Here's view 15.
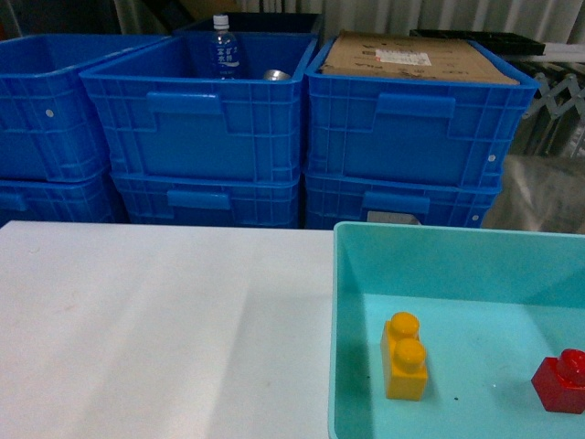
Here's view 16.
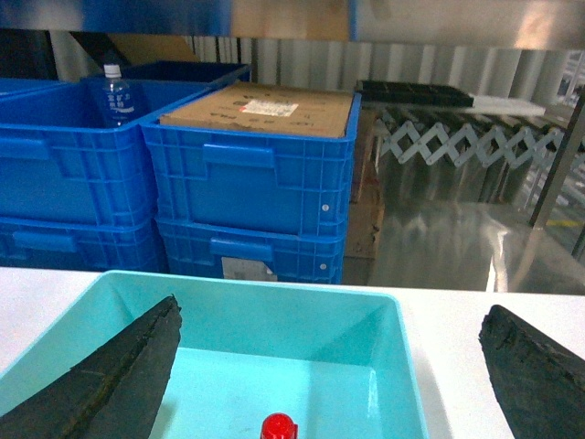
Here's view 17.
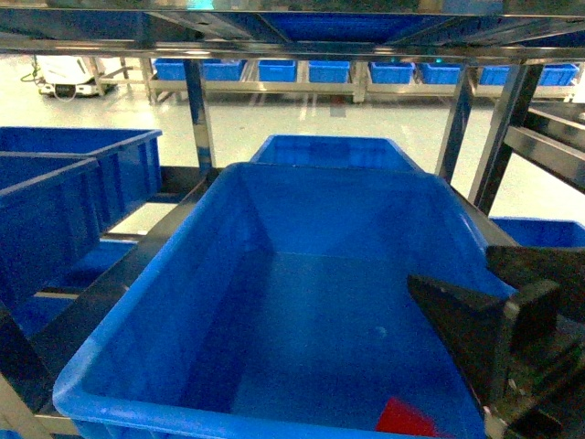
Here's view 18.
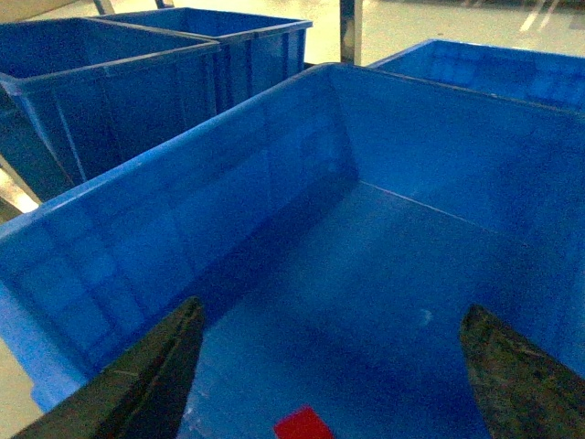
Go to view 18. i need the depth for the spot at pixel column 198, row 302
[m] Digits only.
0.094
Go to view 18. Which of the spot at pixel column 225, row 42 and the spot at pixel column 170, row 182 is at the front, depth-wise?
spot at pixel column 170, row 182
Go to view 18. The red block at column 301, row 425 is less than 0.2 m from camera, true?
Nope
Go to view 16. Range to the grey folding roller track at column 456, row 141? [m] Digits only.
1.416
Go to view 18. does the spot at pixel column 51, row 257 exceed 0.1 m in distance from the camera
Yep
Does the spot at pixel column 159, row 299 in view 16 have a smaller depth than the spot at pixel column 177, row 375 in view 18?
Nope
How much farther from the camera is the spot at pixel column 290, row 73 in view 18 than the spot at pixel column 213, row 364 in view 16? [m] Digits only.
0.520
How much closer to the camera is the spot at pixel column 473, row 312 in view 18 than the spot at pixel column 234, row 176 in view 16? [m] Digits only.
0.458
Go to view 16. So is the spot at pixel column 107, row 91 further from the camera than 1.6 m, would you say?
Nope
